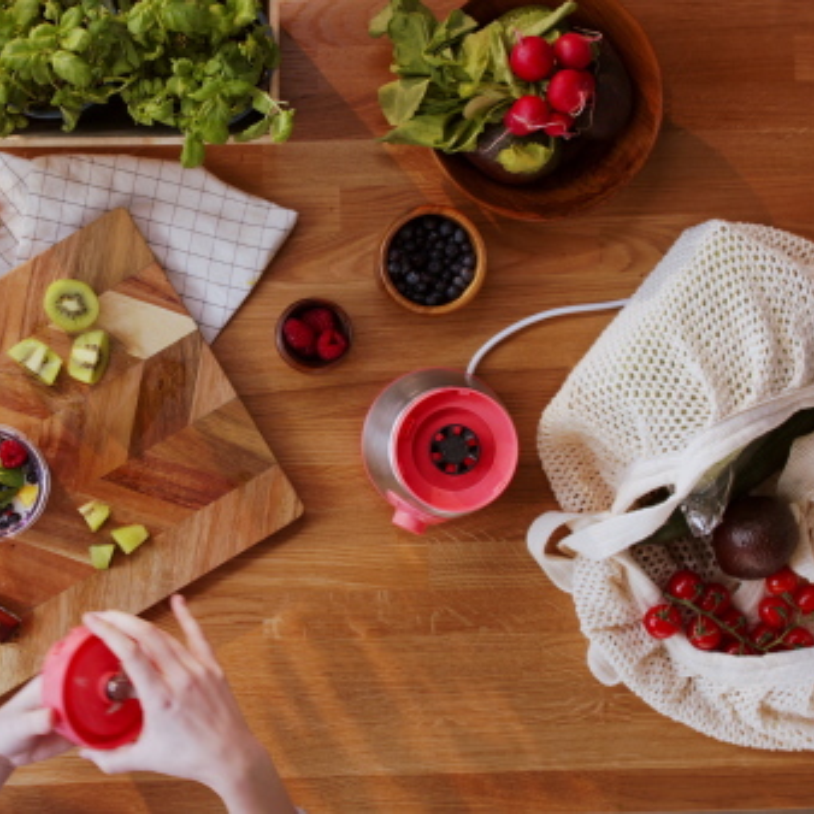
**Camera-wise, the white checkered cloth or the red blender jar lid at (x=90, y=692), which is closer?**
red blender jar lid

